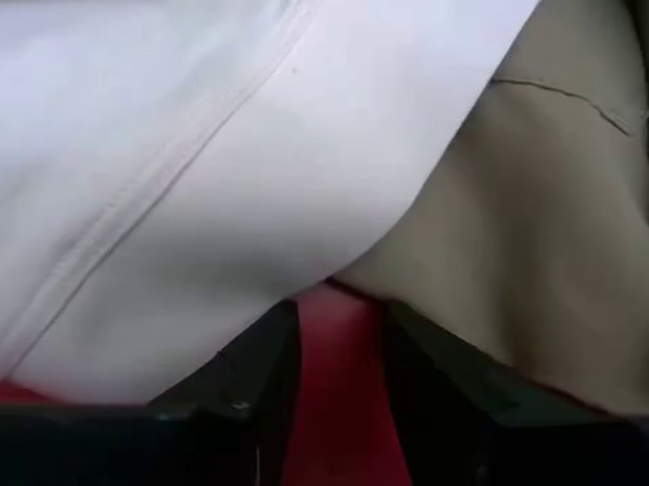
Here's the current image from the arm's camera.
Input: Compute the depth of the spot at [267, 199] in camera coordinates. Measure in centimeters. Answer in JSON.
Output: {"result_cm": 9.2}
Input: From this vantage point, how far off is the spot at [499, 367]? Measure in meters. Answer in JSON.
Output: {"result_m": 0.073}
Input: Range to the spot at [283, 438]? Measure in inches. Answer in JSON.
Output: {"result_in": 3.3}
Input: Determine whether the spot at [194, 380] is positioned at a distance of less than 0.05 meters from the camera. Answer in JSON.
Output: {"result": false}
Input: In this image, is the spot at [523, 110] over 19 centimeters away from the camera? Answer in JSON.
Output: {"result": false}
